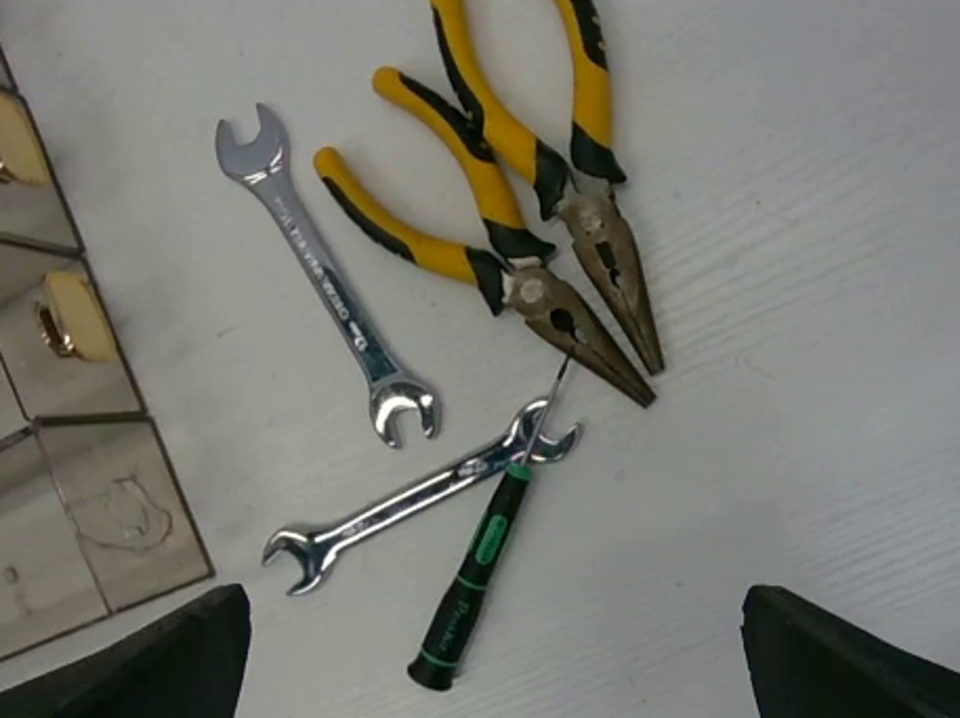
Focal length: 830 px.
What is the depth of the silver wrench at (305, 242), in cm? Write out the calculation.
True span ≈ 12.7 cm
Edges: (250, 143), (399, 410)
Apparent span = √((399 - 250)² + (410 - 143)²) = 306 px
Distance from the camera = focal length × true span / apparent span = 830 × 12.7 / 306 = 34.4 cm
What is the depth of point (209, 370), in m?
0.36
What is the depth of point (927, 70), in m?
0.27
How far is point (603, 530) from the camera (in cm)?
31.6
